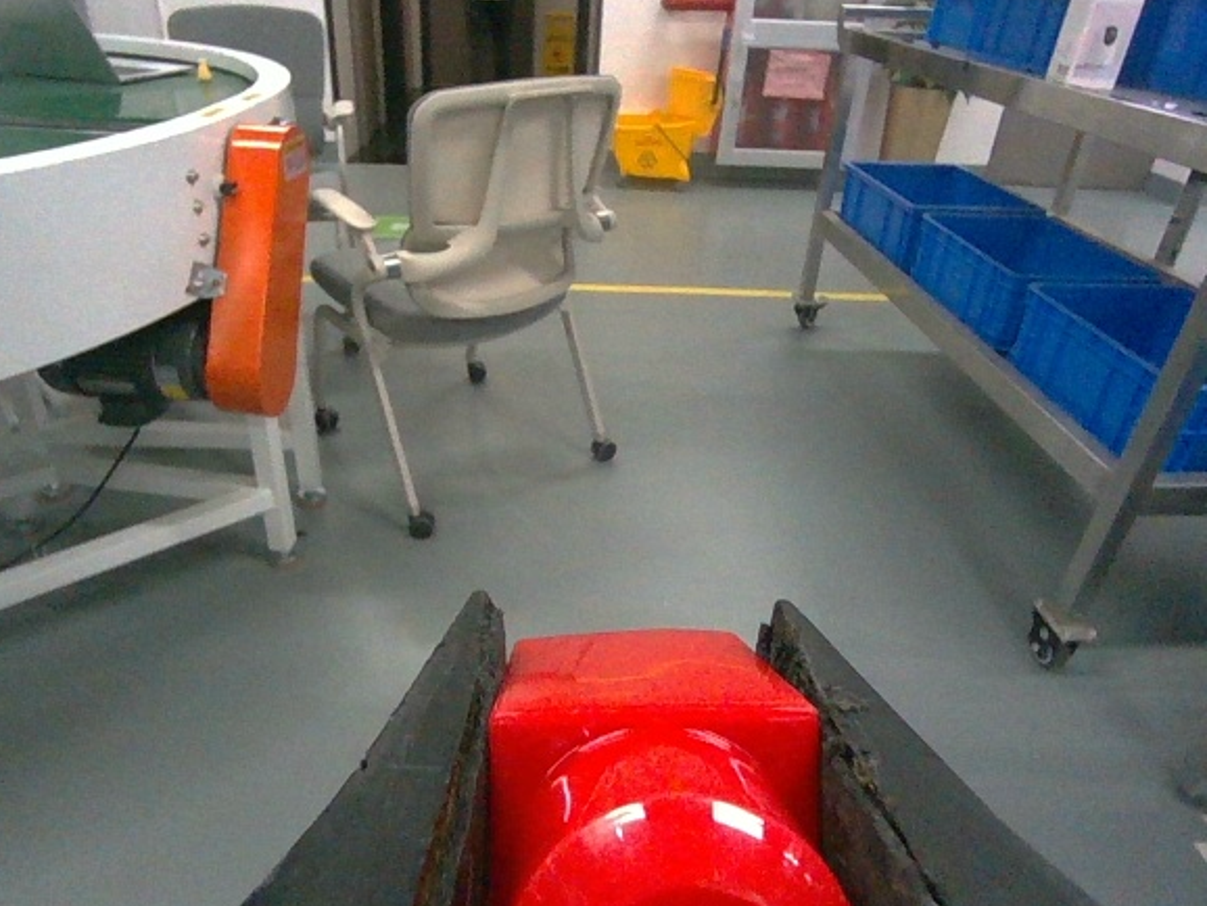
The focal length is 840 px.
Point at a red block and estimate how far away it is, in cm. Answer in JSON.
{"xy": [648, 750], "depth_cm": 7.5}
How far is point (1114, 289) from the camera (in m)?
1.62
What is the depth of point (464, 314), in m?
1.59
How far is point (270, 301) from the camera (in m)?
1.25
